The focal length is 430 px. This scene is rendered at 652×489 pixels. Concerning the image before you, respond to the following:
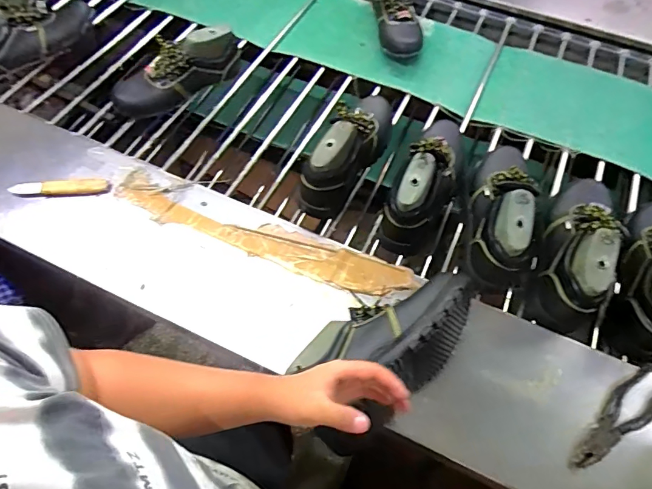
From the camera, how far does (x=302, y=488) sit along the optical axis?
47.56 inches

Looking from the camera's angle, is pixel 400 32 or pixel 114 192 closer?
pixel 114 192

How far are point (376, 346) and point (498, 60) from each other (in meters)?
0.849

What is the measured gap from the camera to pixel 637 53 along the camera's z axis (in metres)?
1.132

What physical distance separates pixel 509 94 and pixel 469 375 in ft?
2.214

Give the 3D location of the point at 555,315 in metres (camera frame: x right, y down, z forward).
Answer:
(0.379, 0.117, 0.717)

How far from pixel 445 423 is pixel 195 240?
492mm

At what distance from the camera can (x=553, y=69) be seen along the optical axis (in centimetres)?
106.8

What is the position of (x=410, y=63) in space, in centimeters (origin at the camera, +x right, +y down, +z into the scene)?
(19.7, -42.5, 102.0)

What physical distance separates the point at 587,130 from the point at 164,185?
2.927ft

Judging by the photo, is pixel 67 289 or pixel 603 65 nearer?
pixel 67 289

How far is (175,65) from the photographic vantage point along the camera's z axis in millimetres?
876

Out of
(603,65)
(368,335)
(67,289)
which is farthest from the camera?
(603,65)

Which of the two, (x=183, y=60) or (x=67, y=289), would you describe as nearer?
(x=67, y=289)

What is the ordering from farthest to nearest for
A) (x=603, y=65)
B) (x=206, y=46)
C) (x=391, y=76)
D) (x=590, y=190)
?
(x=603, y=65) → (x=391, y=76) → (x=206, y=46) → (x=590, y=190)

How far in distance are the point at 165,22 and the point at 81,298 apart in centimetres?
78.2

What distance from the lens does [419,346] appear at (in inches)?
21.84

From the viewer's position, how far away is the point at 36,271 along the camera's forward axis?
729 millimetres

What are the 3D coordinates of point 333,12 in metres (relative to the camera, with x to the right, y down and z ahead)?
(0.020, -0.620, 1.162)

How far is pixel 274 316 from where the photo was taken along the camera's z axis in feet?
2.267

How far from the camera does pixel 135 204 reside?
2.560 feet

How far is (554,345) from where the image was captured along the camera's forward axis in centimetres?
66.9

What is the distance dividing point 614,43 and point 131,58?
1.210 metres
